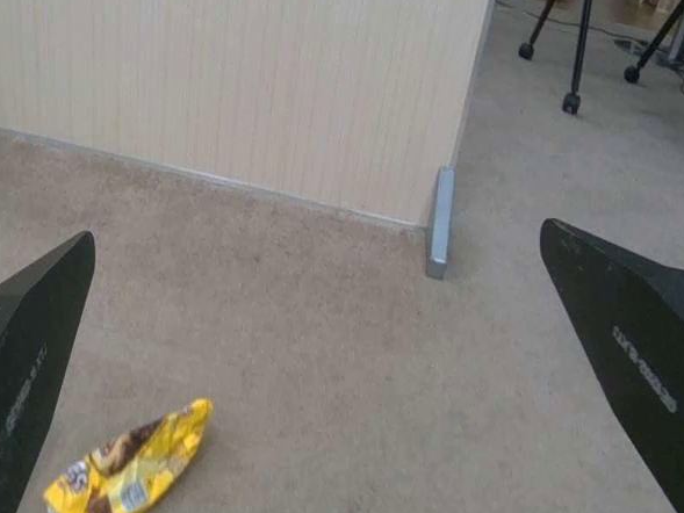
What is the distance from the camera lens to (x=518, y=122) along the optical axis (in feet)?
6.024

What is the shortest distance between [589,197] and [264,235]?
0.908m

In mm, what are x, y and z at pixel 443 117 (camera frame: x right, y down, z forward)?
(191, -202, 1117)

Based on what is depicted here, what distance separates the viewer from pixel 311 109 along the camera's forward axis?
3.643ft

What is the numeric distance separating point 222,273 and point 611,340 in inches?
34.34

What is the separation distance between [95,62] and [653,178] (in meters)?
1.541

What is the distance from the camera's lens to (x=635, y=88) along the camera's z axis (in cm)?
244.8

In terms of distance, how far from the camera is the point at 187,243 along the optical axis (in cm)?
98.7

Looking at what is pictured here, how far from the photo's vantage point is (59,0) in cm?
102.3

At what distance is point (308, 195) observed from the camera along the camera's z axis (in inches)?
46.57

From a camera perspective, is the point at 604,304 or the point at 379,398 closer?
the point at 604,304

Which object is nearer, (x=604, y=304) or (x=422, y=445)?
(x=604, y=304)

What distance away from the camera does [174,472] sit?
63.7cm

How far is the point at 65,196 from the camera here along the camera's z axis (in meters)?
1.007

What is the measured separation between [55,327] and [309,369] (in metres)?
0.738

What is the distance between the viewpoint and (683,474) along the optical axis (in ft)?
0.335

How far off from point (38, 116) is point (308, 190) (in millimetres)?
585

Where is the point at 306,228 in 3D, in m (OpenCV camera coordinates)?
(-0.075, -0.042, 1.113)

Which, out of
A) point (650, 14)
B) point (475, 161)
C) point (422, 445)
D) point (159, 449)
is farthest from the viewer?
point (650, 14)

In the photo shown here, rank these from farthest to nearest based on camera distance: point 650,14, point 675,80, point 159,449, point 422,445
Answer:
1. point 650,14
2. point 675,80
3. point 422,445
4. point 159,449

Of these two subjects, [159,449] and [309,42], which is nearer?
[159,449]

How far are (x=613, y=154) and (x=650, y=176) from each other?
11.4 cm

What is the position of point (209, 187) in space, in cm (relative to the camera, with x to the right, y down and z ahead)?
(-27.7, -10.7, 114.1)
